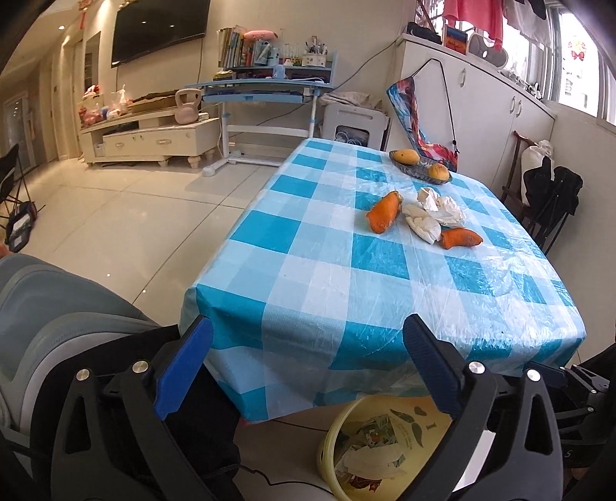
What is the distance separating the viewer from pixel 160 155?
1.33 m

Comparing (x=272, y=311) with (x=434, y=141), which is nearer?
(x=272, y=311)

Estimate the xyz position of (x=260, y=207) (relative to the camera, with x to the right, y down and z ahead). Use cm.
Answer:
(-5.1, -4.7, 25.4)

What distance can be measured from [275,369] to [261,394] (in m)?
0.04

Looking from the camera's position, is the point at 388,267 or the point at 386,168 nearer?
the point at 388,267

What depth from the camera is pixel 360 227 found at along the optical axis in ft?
0.82

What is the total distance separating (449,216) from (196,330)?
283mm

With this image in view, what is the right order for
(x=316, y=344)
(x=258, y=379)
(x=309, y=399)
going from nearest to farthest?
(x=316, y=344), (x=258, y=379), (x=309, y=399)

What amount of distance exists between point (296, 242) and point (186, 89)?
4.846 ft

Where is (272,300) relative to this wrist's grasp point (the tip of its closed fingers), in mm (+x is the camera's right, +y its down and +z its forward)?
(-23, -1, 29)

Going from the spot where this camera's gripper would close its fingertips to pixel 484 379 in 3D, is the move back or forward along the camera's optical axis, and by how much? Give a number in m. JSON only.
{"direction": "back", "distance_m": 0.078}

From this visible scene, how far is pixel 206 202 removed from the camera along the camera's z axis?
1.08 meters

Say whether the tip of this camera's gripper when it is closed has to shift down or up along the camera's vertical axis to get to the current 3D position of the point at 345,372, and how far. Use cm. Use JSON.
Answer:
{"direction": "down", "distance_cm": 6.2}

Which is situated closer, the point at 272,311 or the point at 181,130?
the point at 272,311

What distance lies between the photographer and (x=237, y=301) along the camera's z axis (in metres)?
0.16

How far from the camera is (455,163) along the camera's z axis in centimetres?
110.9

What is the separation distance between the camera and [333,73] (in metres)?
1.09

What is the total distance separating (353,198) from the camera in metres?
0.30

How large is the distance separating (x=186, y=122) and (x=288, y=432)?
1.63m

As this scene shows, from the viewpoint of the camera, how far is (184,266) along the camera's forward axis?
0.75 meters

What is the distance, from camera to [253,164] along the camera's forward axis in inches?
58.80

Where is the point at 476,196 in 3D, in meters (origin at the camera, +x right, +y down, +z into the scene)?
(0.361, -0.115, 0.402)

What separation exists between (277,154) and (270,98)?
1.995 ft

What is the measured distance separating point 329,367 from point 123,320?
280mm

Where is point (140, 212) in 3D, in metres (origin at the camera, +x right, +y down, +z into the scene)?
(-0.835, -0.193, 0.974)

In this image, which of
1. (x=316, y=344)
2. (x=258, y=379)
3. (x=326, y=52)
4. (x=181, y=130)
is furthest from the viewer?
(x=181, y=130)

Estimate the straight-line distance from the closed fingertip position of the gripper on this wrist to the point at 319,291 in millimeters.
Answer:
42
